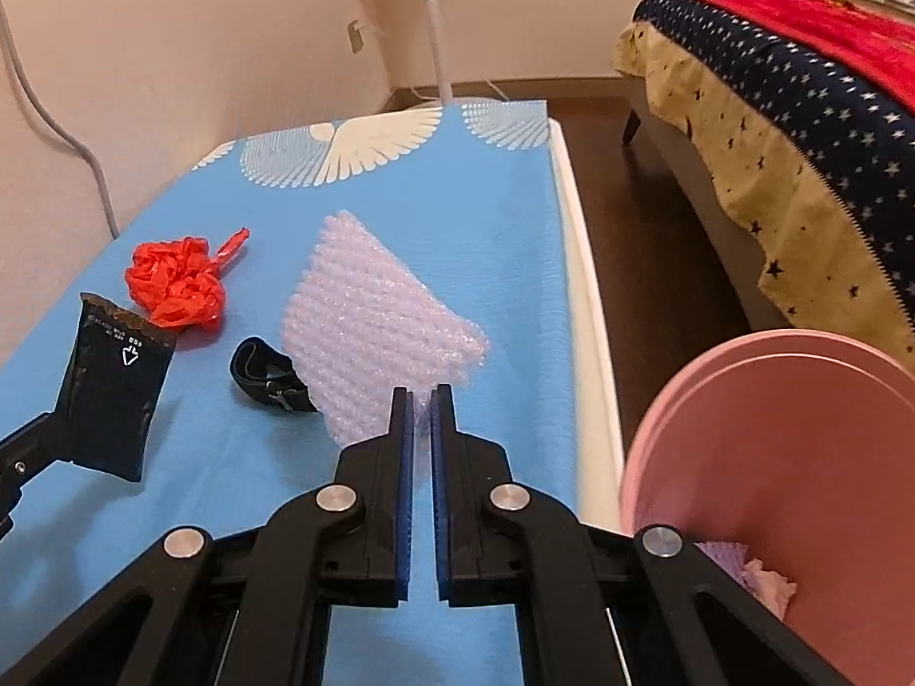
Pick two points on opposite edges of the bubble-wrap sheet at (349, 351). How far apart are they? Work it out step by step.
Actual size ~ 5.2 cm
Edge pixels: (310, 395), (415, 277)
Apparent size = sqrt((415 - 310)**2 + (395 - 277)**2) = 158 px
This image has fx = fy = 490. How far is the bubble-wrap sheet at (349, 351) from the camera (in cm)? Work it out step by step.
Depth = focal length * actual size / apparent size = 490 * 5.2 / 158 = 16.1 cm
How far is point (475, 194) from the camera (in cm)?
42.1
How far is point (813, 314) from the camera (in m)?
0.339
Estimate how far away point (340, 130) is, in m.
0.593
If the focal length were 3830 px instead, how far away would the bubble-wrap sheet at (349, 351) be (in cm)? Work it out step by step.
Depth = focal length * actual size / apparent size = 3830 * 5.2 / 158 = 126.1 cm
